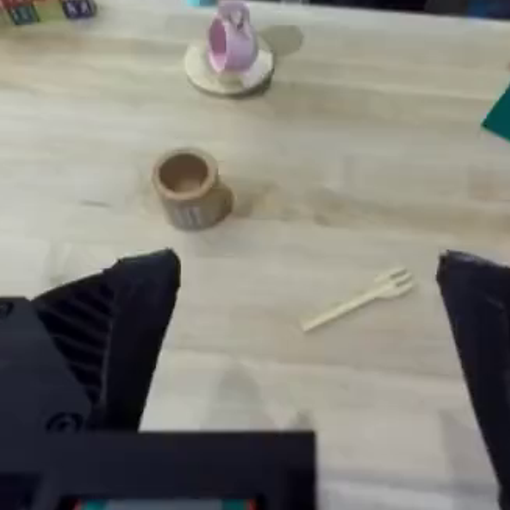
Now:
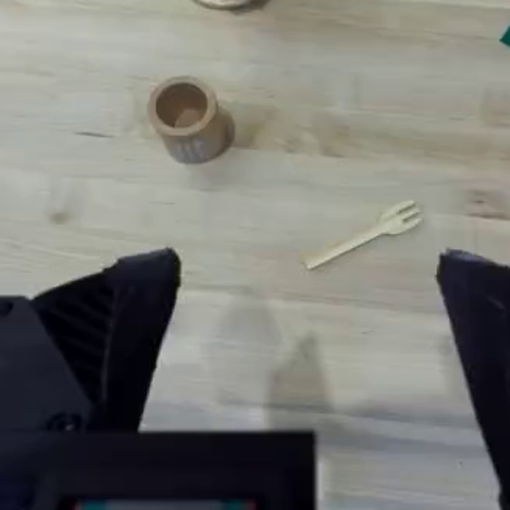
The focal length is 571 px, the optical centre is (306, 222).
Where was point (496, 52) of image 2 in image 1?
[478, 135]
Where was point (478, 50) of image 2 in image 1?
[461, 133]
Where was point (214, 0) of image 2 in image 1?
[217, 88]
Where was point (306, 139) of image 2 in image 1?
[302, 210]
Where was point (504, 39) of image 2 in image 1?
[485, 124]
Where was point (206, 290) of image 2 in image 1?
[202, 352]
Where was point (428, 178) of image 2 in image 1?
[419, 246]
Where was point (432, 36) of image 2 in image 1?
[418, 121]
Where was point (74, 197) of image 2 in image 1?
[73, 262]
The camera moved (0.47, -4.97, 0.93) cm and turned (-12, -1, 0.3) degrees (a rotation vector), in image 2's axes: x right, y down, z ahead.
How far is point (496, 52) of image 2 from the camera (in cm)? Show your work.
Same point in image 1: (478, 135)
Lens distortion: small
With the camera's turn undone = (478, 135) rotated by (12, 1, -0.3) degrees = (498, 5)
Parallax in y = 5 - 52 = -47 px
Pixels from centre = 5 - 222 = -217 px
Depth = (focal length * move down - pixels from centre * move ahead) / parallax = (571 * (-4.97) - (-217) * 0.93) / (-47) = (-2837.87 - (-201.81)) / (-47) = -2636.06 / (-47) = 56.1 cm
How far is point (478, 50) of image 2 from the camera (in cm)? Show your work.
Same point in image 1: (461, 133)
Lens distortion: small
With the camera's turn undone = (461, 133) rotated by (12, 1, -0.3) degrees = (480, 3)
Parallax in y = 3 - 50 = -47 px
Pixels from centre = 3 - 222 = -219 px
Depth = (focal length * move down - pixels from centre * move ahead) / parallax = (571 * (-4.97) - (-219) * 0.93) / (-47) = (-2837.87 - (-203.67)) / (-47) = -2634.2 / (-47) = 56.0 cm
